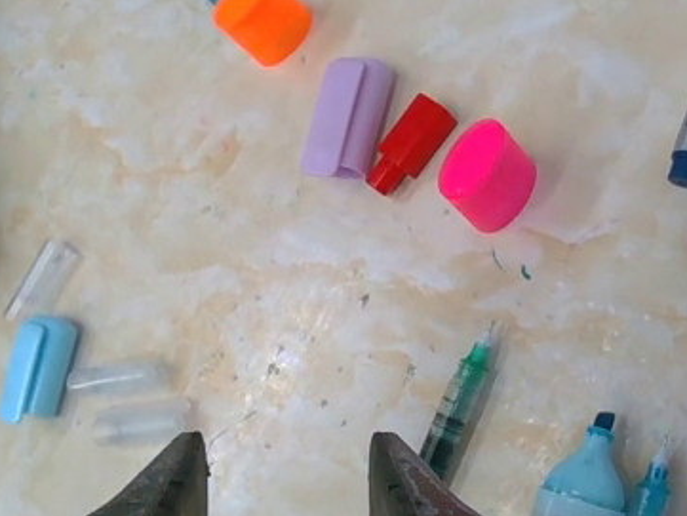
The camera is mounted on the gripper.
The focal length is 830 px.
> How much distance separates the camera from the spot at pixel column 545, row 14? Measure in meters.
0.274 m
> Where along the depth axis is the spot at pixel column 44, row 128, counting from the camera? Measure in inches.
14.9 in
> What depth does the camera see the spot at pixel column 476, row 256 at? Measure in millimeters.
262 mm
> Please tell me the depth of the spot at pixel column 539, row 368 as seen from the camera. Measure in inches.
9.6 in
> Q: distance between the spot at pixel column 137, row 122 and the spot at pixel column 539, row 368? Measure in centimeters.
20.0 cm
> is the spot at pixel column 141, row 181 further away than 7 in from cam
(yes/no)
yes
